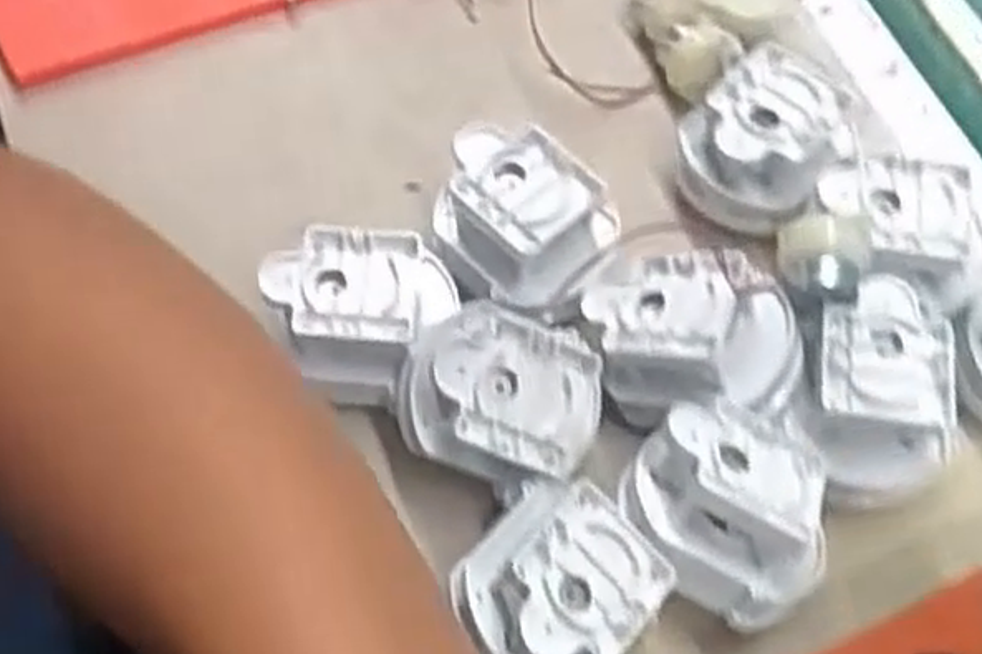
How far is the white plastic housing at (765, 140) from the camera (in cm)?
47.1
